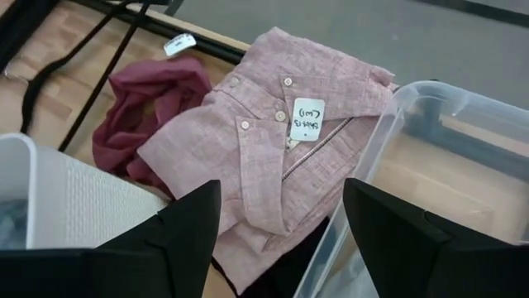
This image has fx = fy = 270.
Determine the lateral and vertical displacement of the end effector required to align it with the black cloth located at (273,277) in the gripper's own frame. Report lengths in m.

0.001 m to the right, 0.196 m down

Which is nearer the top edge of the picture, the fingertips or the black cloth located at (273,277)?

The fingertips

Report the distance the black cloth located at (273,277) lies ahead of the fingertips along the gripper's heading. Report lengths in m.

Around 0.145 m

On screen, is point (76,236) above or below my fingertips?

Below

